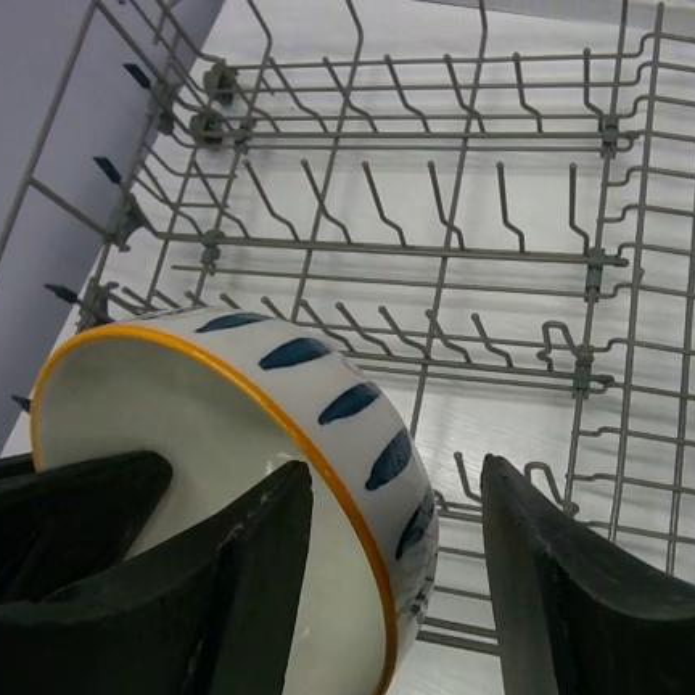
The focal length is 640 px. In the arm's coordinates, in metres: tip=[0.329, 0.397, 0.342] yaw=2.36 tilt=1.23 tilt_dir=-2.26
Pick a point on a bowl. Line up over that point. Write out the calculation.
Bowl: at (206, 427)
Where the gripper would land: (396, 473)
Offset right in the image: about -0.064 m
Offset up in the image: about 0.022 m
Image right, in the arm's axes = (cos(yaw), sin(yaw)) = (cos(2.36), sin(2.36)) = (-0.710, 0.704)
Image up, in the arm's axes = (-sin(yaw), cos(yaw)) = (-0.704, -0.710)
Move = offset right * image right + offset up * image up = -0.064 * (-0.710, 0.704) + 0.022 * (-0.704, -0.710) = (0.030, -0.061) m
Target = tip + move = (0.329, 0.397) + (0.030, -0.061) = (0.359, 0.336) m
Distance to move = sqrt(0.030^2 + (-0.061)^2) = 0.068 m
Lined up before moving (within 0.02 m)? 0.068 >= 0.02, so no
